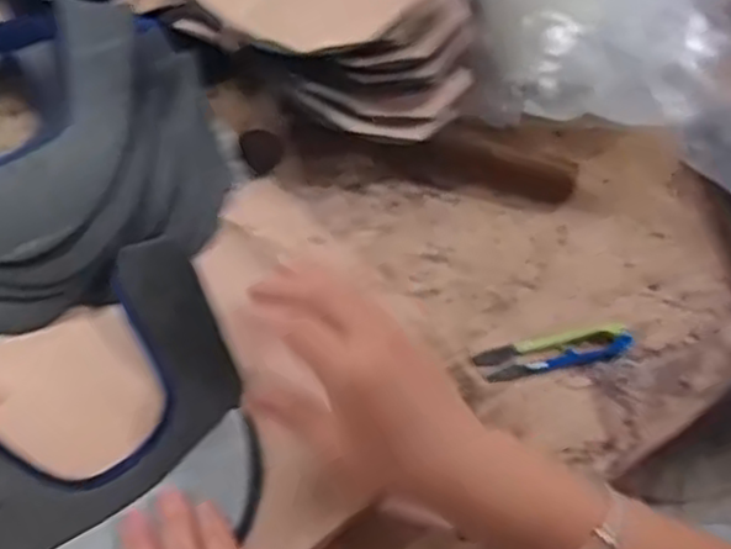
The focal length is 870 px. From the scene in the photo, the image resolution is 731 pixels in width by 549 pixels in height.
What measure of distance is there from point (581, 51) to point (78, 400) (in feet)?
1.331

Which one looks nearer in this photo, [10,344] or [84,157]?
[10,344]

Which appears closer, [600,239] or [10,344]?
[10,344]

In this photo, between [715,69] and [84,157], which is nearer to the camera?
[84,157]

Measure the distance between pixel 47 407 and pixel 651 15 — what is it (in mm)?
459

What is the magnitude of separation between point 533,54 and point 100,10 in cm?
29.2

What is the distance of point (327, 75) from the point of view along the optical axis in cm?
57.4

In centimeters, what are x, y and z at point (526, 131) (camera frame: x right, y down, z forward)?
(10.8, -9.5, 62.8)

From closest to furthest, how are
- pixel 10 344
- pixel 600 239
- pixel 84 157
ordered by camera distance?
pixel 10 344 → pixel 84 157 → pixel 600 239

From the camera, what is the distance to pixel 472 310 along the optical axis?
55.5cm

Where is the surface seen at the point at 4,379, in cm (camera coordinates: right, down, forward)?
(-20.5, 5.9, 47.1)

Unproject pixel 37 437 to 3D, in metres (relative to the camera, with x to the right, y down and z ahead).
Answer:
(-0.181, 0.089, 0.456)

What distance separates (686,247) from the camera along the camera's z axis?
1.966 feet

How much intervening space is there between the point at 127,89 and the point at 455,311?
0.829 ft

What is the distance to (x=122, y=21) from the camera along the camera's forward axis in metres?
0.587

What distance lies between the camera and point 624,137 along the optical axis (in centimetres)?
62.6

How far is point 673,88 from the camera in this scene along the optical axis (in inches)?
24.01

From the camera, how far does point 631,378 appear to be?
21.19 inches

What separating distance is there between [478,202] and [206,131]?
187mm

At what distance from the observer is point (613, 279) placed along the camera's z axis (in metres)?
0.582

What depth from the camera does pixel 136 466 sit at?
45.3 centimetres

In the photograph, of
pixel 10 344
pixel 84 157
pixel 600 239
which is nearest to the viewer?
pixel 10 344

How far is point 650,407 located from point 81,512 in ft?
1.091
